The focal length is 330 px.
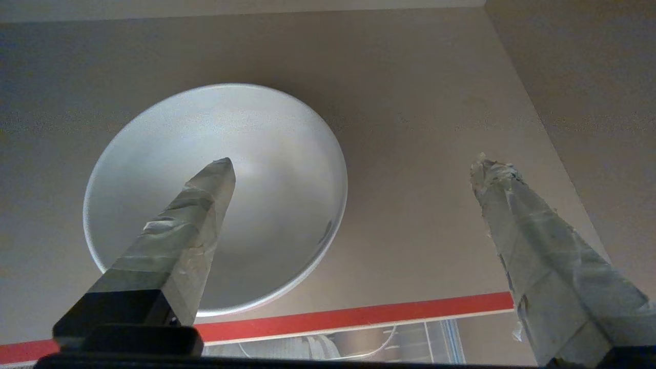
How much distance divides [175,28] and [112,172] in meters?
0.185

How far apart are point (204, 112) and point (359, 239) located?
120mm

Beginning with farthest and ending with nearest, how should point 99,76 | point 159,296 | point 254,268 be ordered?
point 99,76, point 254,268, point 159,296

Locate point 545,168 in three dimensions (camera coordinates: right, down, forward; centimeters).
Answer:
(15.1, -1.2, 23.1)

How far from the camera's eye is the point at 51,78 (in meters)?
0.259

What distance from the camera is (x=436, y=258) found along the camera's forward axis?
20.2cm

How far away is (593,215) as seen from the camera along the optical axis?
201 mm

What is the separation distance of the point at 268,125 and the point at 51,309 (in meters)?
0.159

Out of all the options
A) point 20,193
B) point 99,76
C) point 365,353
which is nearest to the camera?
point 20,193

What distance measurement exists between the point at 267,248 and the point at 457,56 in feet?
0.747

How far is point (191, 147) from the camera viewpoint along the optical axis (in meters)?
0.197

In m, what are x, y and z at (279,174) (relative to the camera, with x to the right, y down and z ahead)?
(-0.031, -0.007, 0.207)

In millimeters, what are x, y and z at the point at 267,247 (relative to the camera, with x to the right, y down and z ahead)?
(-36, 36, 194)

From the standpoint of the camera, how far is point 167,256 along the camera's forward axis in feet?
0.261

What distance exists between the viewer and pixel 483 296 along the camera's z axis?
0.191m

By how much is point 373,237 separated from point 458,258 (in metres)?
0.053

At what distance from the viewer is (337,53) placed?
28.7 cm

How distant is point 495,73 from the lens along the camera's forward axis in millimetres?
274

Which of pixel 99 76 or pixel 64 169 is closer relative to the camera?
pixel 64 169

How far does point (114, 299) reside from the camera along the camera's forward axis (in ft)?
0.224

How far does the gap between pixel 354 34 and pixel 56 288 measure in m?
0.287

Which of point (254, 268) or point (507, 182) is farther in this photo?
point (254, 268)

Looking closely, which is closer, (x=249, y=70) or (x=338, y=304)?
(x=338, y=304)
